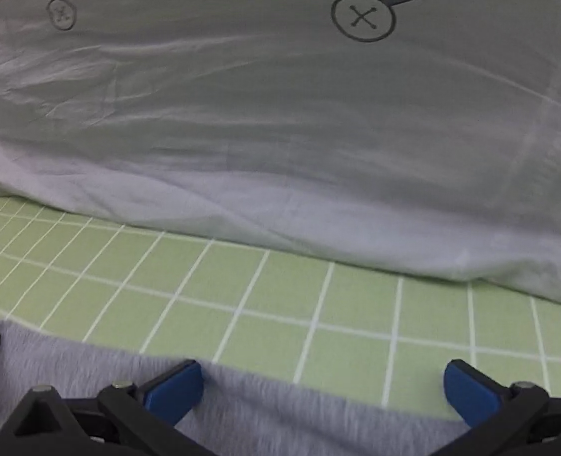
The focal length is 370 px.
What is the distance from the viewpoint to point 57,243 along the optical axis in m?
0.243

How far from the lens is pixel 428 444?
100 mm

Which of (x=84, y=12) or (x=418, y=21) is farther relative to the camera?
(x=84, y=12)

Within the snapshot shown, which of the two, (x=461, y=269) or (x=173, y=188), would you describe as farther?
(x=173, y=188)

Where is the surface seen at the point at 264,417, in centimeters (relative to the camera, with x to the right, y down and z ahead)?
(-0.7, 6.4, 11.5)

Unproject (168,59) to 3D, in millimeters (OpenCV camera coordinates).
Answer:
(-64, -94, 185)

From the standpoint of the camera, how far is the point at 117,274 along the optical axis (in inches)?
8.20

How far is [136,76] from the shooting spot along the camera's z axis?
199 millimetres

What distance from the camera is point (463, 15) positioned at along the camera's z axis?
4.79 inches

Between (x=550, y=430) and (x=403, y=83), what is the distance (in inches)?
5.71

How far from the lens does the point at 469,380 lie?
0.091 meters

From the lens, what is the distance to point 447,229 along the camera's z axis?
0.176 meters

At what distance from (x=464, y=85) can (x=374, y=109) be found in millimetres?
44

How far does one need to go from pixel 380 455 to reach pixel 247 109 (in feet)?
0.556

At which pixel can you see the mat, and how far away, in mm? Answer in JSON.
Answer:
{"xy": [344, 305], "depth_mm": 175}

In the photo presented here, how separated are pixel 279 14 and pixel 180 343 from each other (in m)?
0.158

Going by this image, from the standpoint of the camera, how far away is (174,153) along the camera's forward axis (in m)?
0.224

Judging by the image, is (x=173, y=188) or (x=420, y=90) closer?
(x=420, y=90)
